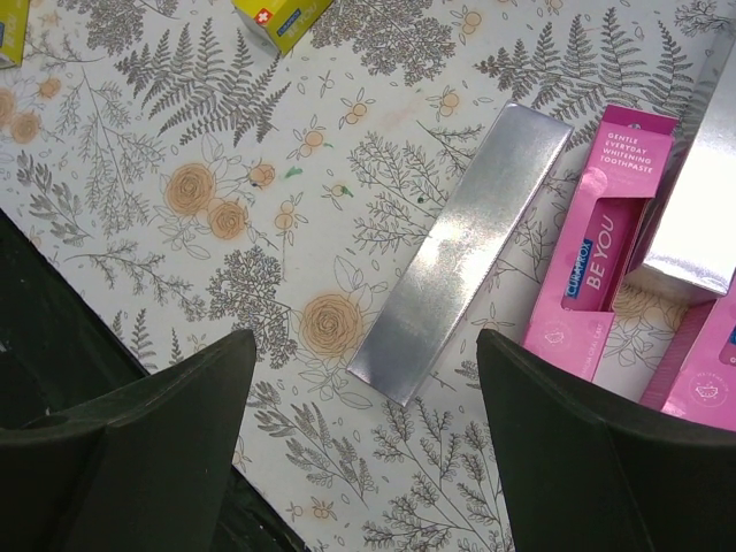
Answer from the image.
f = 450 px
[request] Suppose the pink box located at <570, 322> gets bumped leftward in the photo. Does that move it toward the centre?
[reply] Yes
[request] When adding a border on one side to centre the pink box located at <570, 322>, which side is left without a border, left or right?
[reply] Left
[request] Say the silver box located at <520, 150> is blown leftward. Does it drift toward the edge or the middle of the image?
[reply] The middle
